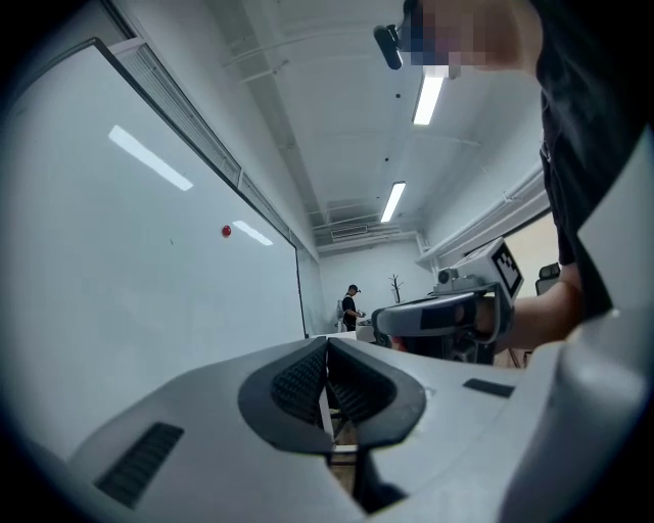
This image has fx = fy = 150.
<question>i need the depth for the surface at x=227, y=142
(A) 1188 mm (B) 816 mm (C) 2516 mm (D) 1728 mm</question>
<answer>(B) 816 mm</answer>
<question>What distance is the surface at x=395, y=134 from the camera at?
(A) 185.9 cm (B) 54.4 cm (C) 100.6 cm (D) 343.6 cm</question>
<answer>(A) 185.9 cm</answer>
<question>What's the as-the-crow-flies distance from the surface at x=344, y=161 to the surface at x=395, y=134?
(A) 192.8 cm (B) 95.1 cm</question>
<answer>(B) 95.1 cm</answer>
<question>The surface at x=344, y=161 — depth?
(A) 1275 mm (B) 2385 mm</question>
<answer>(B) 2385 mm</answer>
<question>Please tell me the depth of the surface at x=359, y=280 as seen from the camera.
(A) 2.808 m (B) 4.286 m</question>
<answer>(B) 4.286 m</answer>
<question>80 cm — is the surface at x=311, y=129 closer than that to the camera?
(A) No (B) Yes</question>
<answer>(A) No</answer>
